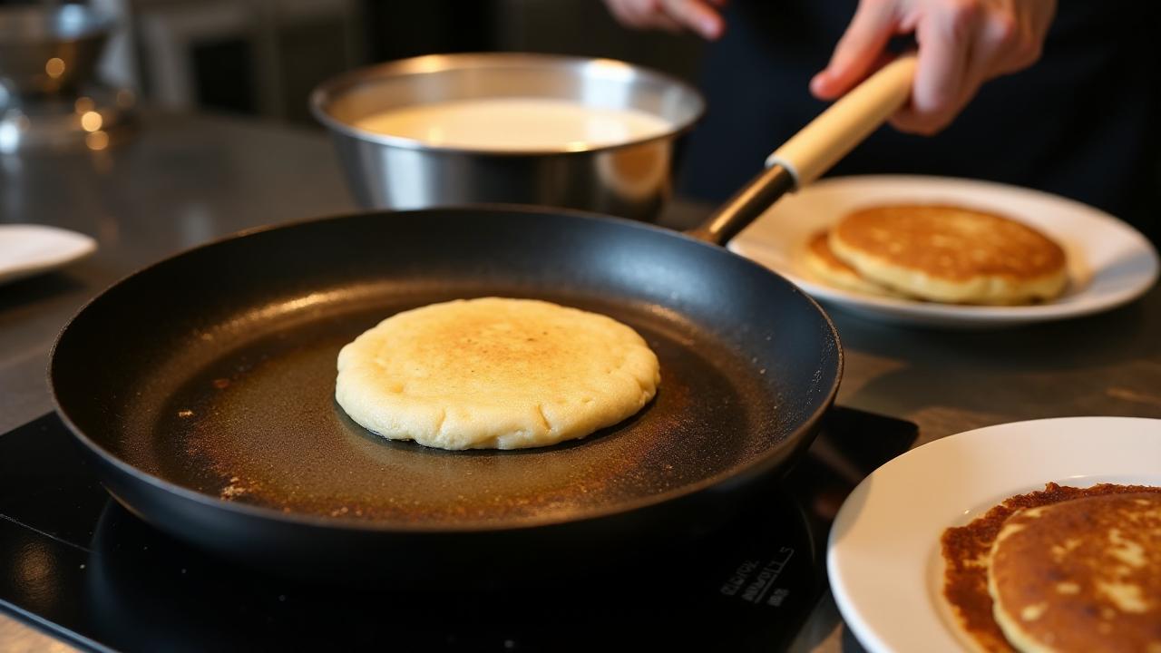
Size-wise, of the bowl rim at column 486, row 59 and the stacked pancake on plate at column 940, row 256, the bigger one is the bowl rim.
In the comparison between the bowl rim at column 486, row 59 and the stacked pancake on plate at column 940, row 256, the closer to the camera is the stacked pancake on plate.
